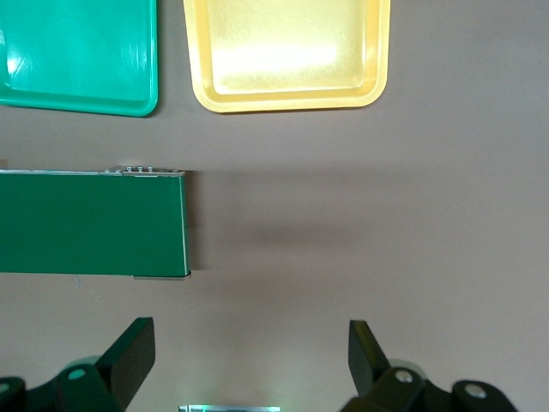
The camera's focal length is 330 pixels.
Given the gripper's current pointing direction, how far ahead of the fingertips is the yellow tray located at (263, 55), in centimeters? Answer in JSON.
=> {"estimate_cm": 33.0}
